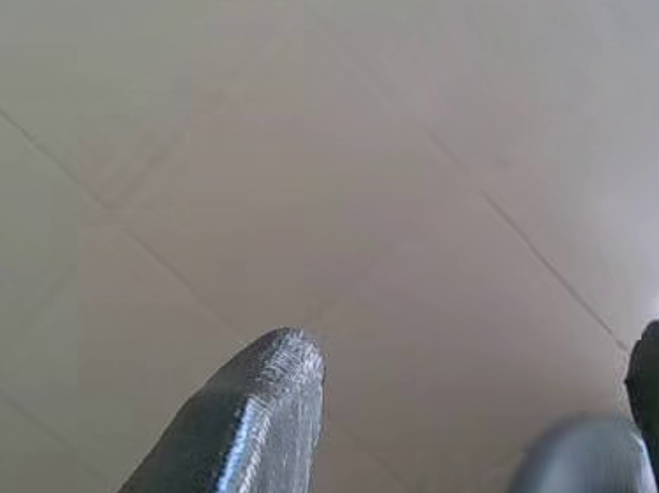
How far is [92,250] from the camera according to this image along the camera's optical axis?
648 millimetres

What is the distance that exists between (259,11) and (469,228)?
0.714ft

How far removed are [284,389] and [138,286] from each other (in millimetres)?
591

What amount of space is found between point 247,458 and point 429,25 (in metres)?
0.472

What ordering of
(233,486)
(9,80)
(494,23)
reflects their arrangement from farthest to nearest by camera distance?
(9,80)
(494,23)
(233,486)

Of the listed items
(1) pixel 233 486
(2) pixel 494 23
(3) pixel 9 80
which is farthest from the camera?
(3) pixel 9 80

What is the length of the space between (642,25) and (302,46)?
0.235 metres

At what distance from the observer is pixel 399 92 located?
1.710 ft

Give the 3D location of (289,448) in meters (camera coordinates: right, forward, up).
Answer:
(-0.004, 0.078, -0.022)

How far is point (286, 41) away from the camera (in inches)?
20.93

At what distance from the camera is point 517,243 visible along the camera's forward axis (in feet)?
1.762

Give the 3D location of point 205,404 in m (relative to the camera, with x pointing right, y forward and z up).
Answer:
(-0.013, 0.075, -0.016)

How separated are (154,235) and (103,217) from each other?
0.046m

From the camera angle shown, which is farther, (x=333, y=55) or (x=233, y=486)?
(x=333, y=55)

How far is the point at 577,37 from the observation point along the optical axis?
0.477m

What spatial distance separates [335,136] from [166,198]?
156mm

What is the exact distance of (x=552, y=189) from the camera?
0.516m

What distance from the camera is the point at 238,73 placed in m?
0.551

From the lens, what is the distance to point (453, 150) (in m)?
0.525

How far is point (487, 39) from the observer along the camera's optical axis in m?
0.492

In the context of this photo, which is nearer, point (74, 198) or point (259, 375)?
point (259, 375)

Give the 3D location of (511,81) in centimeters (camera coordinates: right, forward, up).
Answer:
(12.8, 49.7, 11.5)

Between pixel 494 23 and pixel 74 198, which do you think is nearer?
pixel 494 23
